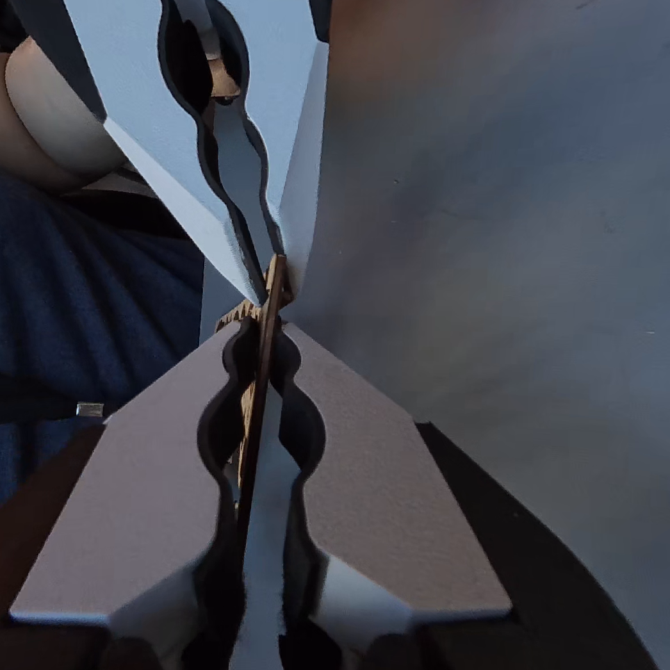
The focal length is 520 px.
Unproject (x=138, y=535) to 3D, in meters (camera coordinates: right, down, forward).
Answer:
(-0.028, 0.029, 0.069)

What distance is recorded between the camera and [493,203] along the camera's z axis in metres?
0.192

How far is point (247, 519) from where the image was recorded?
131 mm

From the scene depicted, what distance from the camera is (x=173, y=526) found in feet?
0.233

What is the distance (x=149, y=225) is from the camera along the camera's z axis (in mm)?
444

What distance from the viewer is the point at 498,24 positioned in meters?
0.202

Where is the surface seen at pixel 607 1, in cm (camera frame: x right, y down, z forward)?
(8.1, -10.0, 17.7)

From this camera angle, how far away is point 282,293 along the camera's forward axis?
141 millimetres

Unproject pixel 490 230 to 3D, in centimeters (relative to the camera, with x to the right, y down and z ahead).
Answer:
(5.2, -3.5, 19.1)

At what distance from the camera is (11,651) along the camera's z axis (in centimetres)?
5.3

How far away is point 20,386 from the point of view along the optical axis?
0.915 feet

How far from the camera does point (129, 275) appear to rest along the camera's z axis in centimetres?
35.6
